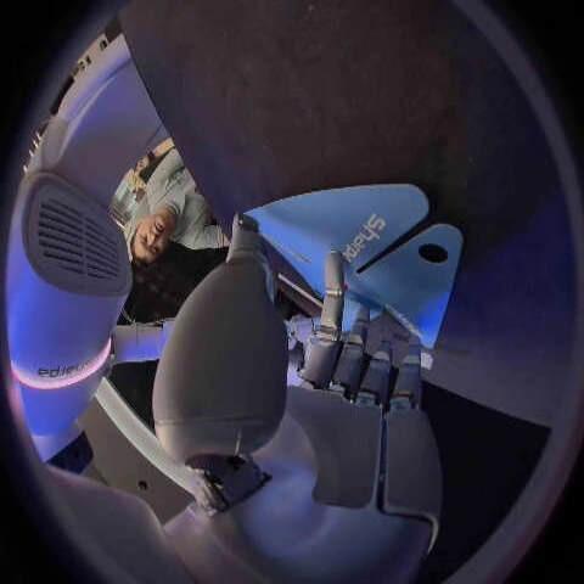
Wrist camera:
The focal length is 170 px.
Give the 3D distance separating the spot at pixel 391,331 and the spot at pixel 430,229. (Unit: cm) Reply in plain English. Measured in 3D, the distance from the spot at pixel 391,331 to the spot at pixel 430,229 is 20.0 centimetres.
Give the 3D distance separating the spot at pixel 302,155 and the spot at pixel 396,142. (Unit: cm) Reply in plain English. Measured in 3D, the distance from the spot at pixel 302,155 to the spot at pixel 396,142 is 5.6 centimetres.
Give the 3D distance separating the spot at pixel 375,157 and the spot at pixel 383,203. (Unit: cm) Reply in plain English. Measured in 3D, the distance from the spot at pixel 375,157 to the spot at pixel 383,203 is 2.1 centimetres.
